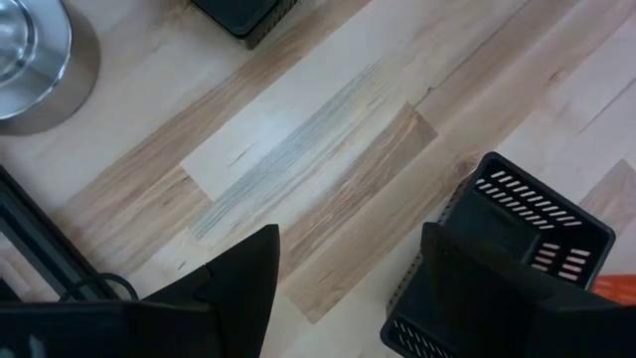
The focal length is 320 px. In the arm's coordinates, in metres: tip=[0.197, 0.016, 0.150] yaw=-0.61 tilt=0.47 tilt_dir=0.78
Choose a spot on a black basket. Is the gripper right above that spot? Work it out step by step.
Black basket: at (504, 209)
Going straight down, the gripper lands at: (316, 227)
Gap right in the image ≈ 0.166 m
Gap up in the image ≈ 0.015 m
Image right, in the arm's axes = (cos(yaw), sin(yaw)) = (cos(-0.61), sin(-0.61)) = (0.820, -0.573)
Image up, in the arm's axes = (-sin(yaw), cos(yaw)) = (0.573, 0.820)
Move = gap right · image right + gap up · image up = 0.166 · (0.820, -0.573) + 0.015 · (0.573, 0.820) = (0.145, -0.083) m
Target = tip + move = (0.197, 0.016) + (0.145, -0.083) = (0.342, -0.067) m
Distance to move = √(0.145² + (-0.083)²) = 0.167 m
Lined up (within 0.02 m)? 0.167 ≥ 0.02, so no
